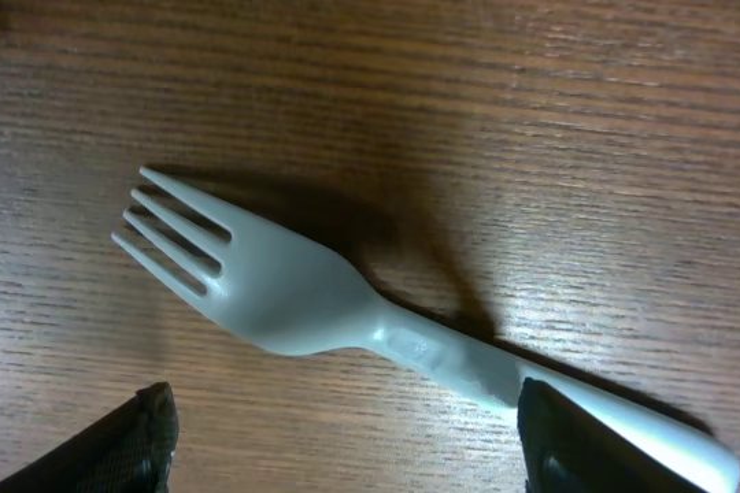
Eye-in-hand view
### gripper to the white plastic fork at (x=289, y=296) move?? left right up down fwd back
Report lengths in inches. Roughly is fine. Just the number. Use signs: + is left and down and forward.
+0, -1, +0

